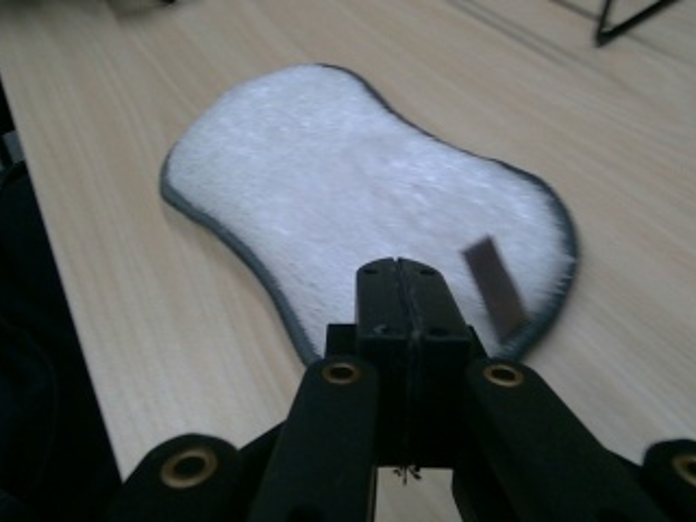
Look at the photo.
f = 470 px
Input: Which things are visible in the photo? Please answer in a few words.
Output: A fuzzy pad, a gripper and a table.
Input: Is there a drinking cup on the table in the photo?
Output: No, no cup is visible.
Input: What's the distance from my viewpoint to the point at column 486, row 494?
Output: roughly 2.5 inches
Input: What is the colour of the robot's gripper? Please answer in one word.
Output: Black
